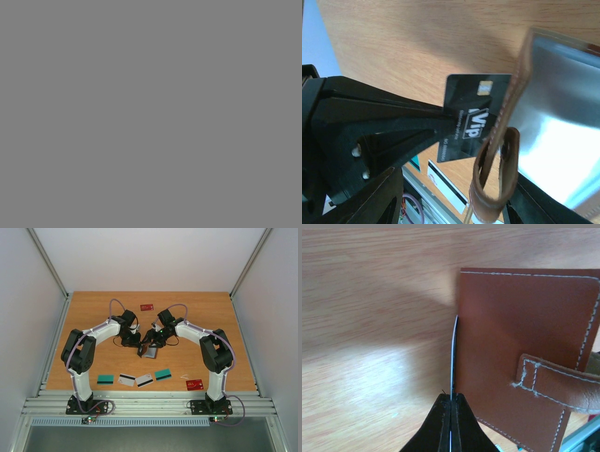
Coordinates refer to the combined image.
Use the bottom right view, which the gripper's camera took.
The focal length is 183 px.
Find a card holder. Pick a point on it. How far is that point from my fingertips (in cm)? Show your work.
Where the fingertips would meet: at (451, 403), depth ≈ 9.5 cm
Card holder: at (521, 322), depth ≈ 9.1 cm
Ahead = object depth - fingertip depth = 9.1 - 9.5 = -0.4 cm
Right of the fingertips ≈ 3.5 cm
Down from the fingertips ≈ -4.2 cm
Distance = sqrt(ahead^2 + right^2 + down^2) = sqrt((-0.4)^2 + 3.5^2 + (-4.2)^2) = 5.5 cm
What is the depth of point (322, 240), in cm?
8.1
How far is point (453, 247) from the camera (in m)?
0.107
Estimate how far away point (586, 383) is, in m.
0.072
